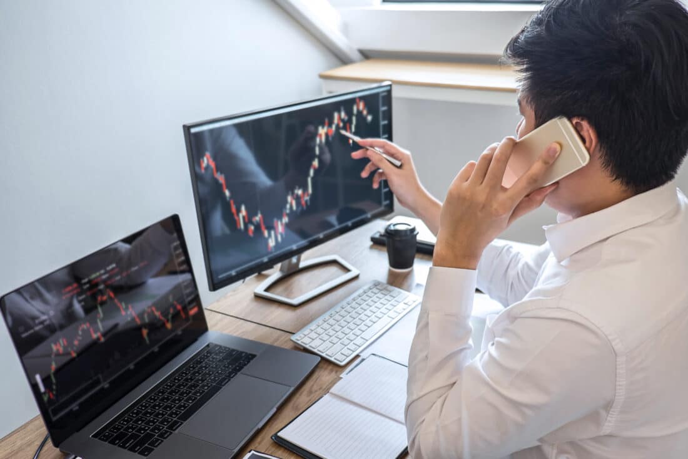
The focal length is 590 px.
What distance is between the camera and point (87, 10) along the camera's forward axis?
1247 mm

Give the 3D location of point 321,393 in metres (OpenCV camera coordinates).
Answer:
(-0.04, 0.28, 1.01)

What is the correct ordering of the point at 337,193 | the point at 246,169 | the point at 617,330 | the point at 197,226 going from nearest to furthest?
1. the point at 617,330
2. the point at 246,169
3. the point at 337,193
4. the point at 197,226

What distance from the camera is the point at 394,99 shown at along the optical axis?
82.4 inches

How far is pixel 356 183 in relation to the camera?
1.43m

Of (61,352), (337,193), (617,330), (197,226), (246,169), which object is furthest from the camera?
(197,226)

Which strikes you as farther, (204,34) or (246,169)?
(204,34)

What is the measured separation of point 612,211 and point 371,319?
574mm

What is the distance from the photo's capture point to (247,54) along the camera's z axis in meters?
1.70

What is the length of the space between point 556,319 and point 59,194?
3.42 ft

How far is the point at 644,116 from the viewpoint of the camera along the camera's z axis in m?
0.71

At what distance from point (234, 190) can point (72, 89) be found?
43cm

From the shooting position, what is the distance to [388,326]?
1.20m

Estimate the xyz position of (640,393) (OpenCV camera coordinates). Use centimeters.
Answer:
(36, 20, 71)

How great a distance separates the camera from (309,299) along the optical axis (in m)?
1.31

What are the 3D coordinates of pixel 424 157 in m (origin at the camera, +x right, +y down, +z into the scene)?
(0.30, -0.27, 2.16)

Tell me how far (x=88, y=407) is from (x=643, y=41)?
0.94 m

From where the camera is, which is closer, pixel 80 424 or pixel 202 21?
pixel 80 424

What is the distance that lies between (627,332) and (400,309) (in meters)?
0.61

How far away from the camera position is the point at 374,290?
133 centimetres

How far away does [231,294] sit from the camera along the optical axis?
1.34 meters

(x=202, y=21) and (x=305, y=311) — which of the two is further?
(x=202, y=21)

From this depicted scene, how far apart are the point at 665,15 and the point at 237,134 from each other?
0.74 meters
